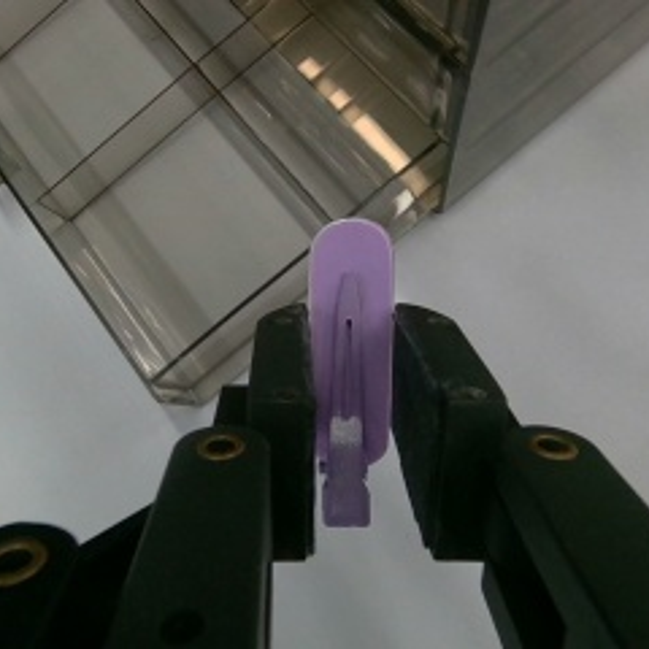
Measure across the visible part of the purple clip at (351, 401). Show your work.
Real span ≈ 4.8 cm
Opposite edges: (351, 220), (351, 525)
Span in pixels = 525 − 220 = 305 px
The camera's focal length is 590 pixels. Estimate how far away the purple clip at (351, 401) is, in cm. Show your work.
Depth = focal length × real span / span in pixels = 590 × 4.8 / 305 = 9.3 cm
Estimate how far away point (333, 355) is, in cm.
9.3
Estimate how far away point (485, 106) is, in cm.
12.8
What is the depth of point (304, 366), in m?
0.08
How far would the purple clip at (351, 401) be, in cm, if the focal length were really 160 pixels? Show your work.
Depth = focal length × real span / span in pixels = 160 × 4.8 / 305 = 2.5 cm
